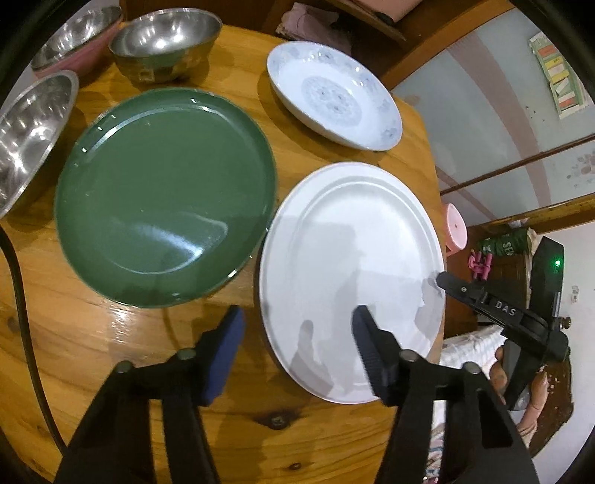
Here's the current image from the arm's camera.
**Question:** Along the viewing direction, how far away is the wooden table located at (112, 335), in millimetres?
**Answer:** 108 mm

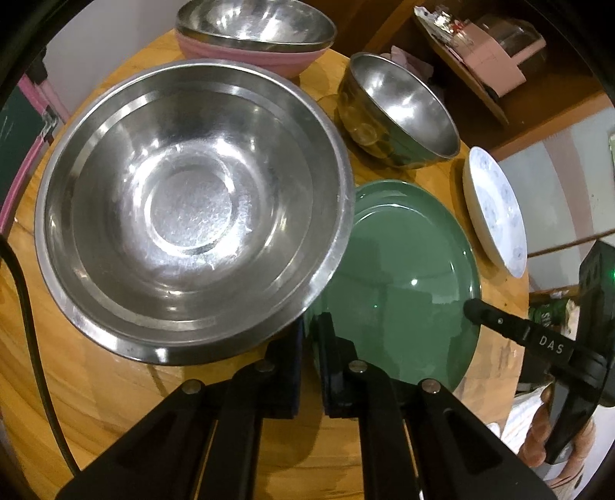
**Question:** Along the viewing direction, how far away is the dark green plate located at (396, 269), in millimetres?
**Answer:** 143 mm

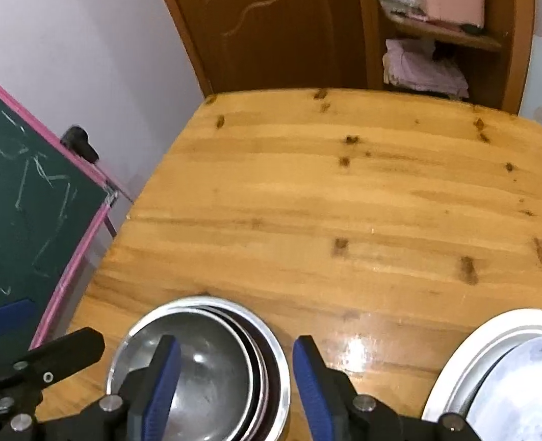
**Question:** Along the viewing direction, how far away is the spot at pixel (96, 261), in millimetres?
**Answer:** 950 mm

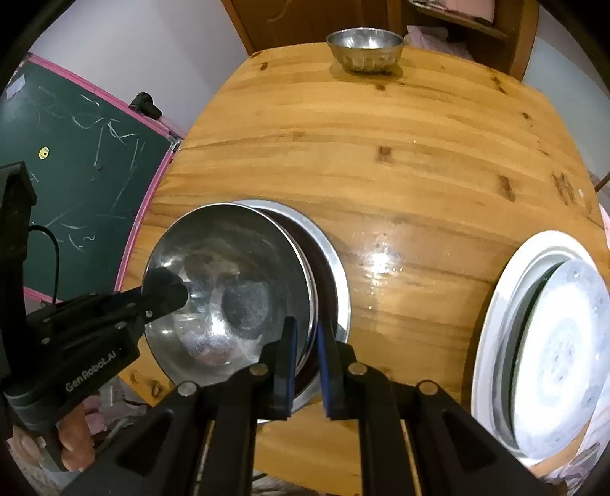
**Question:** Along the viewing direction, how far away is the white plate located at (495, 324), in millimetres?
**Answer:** 123 mm

